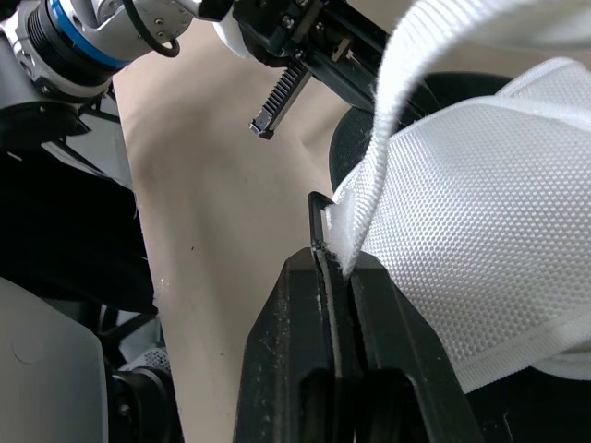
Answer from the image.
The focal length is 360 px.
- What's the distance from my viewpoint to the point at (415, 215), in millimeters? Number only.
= 120
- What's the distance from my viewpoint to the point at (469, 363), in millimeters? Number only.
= 94
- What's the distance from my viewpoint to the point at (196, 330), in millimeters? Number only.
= 220
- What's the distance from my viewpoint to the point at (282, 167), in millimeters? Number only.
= 225
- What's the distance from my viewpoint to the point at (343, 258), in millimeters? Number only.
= 77
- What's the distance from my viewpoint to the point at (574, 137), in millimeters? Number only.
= 104
